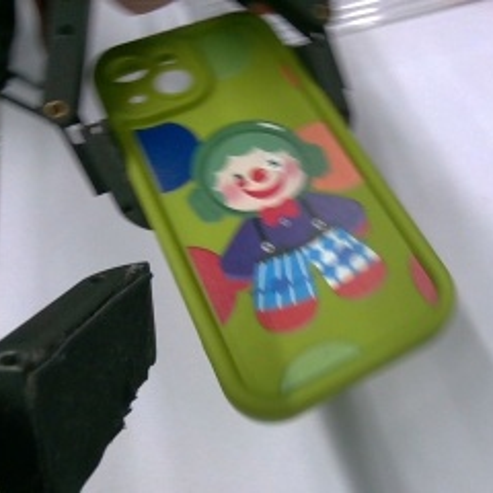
How far should the jaws open to grab the glossy green clown phone case at <313, 278>? (in m) Answer: 0.069
how far away is the glossy green clown phone case at <313, 278> from the camera in this shot
(in m) Answer: 0.128
